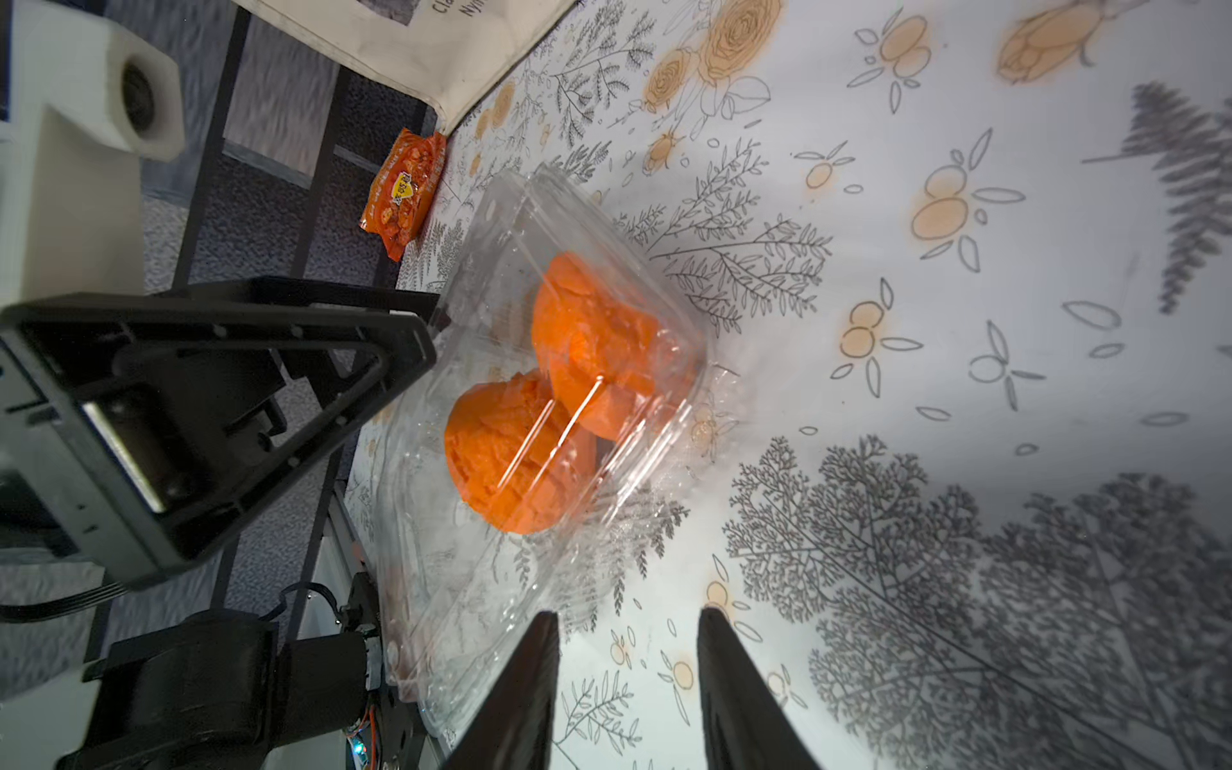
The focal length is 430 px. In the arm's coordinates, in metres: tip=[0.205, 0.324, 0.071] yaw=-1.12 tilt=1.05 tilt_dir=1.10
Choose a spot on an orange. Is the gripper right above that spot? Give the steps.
Orange: at (520, 461)
Spot straight below the gripper: (767, 604)
Error right in the picture ≈ -0.074 m
Error up in the picture ≈ 0.045 m
Picture right, in the arm's axes = (cos(yaw), sin(yaw)) = (cos(-1.12), sin(-1.12)) = (0.436, -0.900)
Picture up, in the arm's axes = (-sin(yaw), cos(yaw)) = (0.900, 0.436)
Move = error right × picture right + error up × picture up = -0.074 × (0.436, -0.900) + 0.045 × (0.900, 0.436) = (0.008, 0.086) m
Target = tip + move = (0.205, 0.324) + (0.008, 0.086) = (0.213, 0.410) m
Distance to move = √(0.008² + 0.086²) = 0.086 m
Lined up (within 0.02 m)? 0.086 ≥ 0.02, so no
